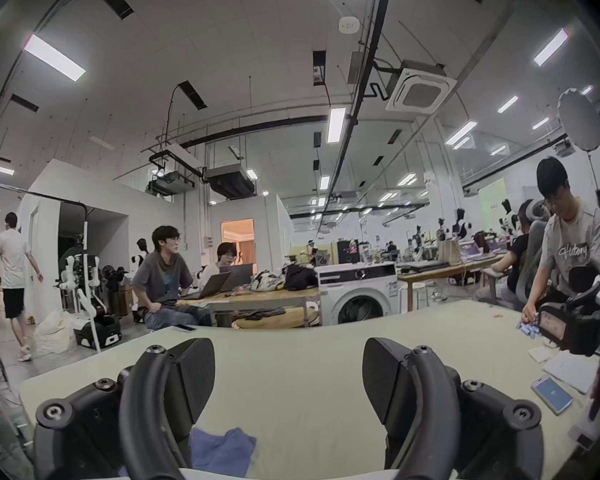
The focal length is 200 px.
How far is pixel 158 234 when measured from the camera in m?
1.478

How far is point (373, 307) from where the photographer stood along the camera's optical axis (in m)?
1.412

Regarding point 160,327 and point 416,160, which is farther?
point 416,160

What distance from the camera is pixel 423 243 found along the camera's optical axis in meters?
5.992

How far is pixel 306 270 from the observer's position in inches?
57.03

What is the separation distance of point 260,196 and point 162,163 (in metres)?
3.274

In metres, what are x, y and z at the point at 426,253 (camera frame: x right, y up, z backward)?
(4.143, -0.401, -5.893)

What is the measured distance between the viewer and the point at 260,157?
7.949 m

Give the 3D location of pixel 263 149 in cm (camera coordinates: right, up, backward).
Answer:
(-133.3, 347.8, -725.7)

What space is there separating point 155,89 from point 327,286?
5.689 m

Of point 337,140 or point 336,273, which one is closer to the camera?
point 336,273

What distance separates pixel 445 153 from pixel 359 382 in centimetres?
775.7

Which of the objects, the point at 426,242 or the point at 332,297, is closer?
the point at 332,297

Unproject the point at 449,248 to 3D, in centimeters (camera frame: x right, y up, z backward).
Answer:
(124.2, -5.4, -141.2)

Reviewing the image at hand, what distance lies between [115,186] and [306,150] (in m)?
6.750

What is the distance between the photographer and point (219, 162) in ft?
21.908

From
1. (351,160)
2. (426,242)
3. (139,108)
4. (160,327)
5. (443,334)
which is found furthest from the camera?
(351,160)

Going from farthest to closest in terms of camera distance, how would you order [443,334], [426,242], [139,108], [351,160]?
[351,160] > [426,242] > [139,108] > [443,334]

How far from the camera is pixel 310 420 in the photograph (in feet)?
1.155

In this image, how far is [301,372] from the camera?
60.0 cm

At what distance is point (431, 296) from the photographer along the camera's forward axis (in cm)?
298.3

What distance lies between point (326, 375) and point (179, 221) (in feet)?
21.380

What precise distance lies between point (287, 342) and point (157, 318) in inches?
44.12
